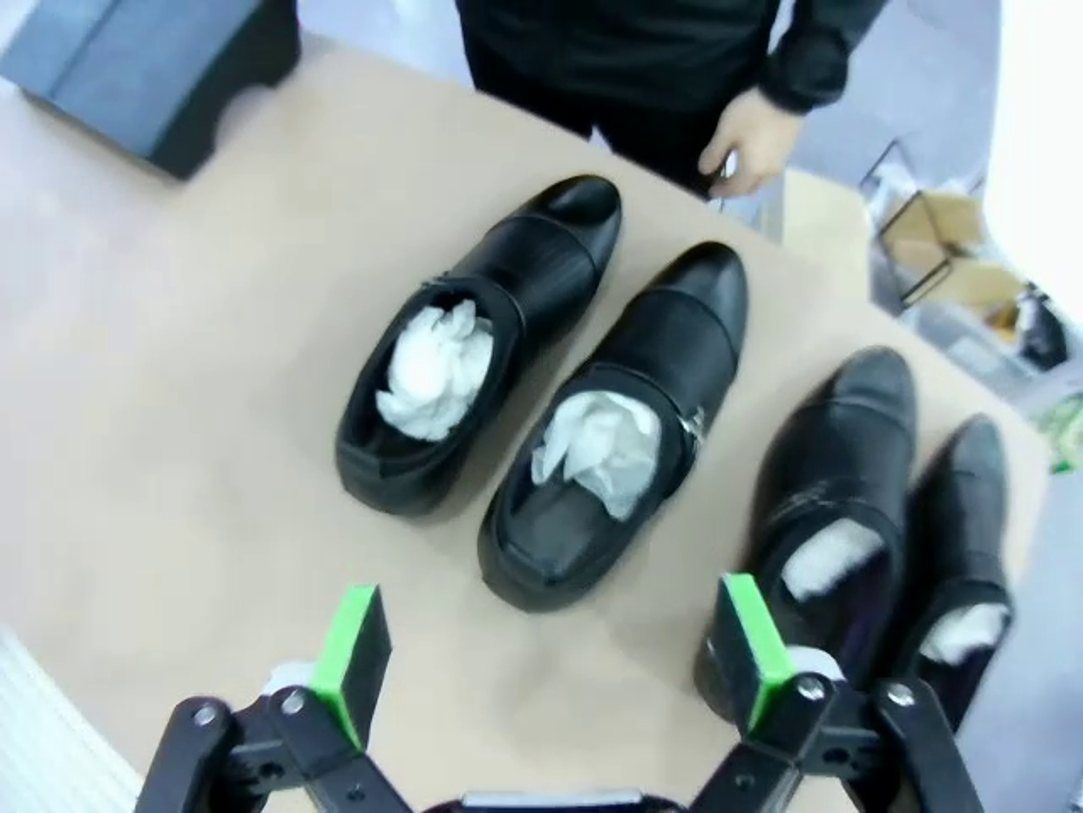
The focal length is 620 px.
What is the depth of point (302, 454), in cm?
38.4
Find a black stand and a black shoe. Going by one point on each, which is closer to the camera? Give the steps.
Black stand: pixel (148, 71), depth ≈ 39.3 cm
Black shoe: pixel (532, 275), depth ≈ 34.9 cm
Comparison: 34.9 < 39.3
Closer: black shoe
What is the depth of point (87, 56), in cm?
40.8
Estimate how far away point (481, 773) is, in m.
0.33
